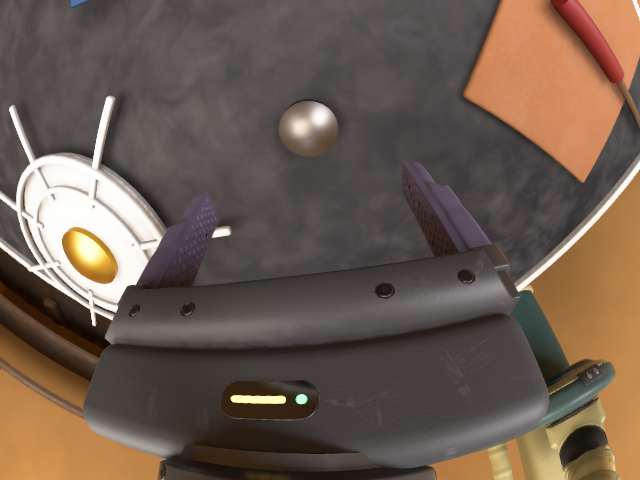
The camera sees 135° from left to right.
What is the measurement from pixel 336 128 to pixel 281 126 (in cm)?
4.4

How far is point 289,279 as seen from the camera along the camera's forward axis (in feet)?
0.223

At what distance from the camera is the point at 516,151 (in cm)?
22.6

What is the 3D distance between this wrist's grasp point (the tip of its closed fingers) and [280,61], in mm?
118

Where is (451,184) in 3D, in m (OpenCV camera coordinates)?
(0.135, -0.057, 0.254)

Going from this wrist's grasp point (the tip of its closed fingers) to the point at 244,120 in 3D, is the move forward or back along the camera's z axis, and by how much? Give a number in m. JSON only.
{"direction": "forward", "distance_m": 0.060}

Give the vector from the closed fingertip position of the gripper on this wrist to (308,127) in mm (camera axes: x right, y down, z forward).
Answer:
(0, -59, 47)

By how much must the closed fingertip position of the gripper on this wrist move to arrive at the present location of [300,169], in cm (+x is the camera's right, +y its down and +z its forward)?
(-0.9, -3.7, 9.2)

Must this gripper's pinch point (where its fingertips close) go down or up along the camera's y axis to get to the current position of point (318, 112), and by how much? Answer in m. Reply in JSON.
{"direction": "up", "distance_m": 0.070}

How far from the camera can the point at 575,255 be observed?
969mm

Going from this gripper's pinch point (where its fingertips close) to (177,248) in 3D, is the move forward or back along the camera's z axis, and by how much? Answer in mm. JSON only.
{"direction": "back", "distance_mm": 40}

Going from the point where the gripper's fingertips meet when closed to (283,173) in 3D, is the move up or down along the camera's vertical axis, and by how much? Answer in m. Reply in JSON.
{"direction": "up", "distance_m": 0.034}

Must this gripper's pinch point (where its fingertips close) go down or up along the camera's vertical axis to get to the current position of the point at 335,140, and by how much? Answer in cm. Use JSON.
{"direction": "up", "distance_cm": 5.9}

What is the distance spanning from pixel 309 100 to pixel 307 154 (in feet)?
0.149

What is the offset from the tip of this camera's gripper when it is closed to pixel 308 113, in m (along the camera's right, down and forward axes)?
(0.000, -0.069, 0.042)

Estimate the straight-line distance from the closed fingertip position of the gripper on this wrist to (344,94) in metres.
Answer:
0.107

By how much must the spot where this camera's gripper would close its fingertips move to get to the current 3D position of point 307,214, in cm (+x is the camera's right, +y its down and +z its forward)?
(-0.4, 0.2, 12.4)

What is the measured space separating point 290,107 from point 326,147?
0.045 metres

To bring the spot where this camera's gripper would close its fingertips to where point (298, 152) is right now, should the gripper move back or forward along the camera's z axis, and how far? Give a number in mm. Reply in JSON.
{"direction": "forward", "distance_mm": 67}

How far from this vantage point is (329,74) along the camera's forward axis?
0.616ft
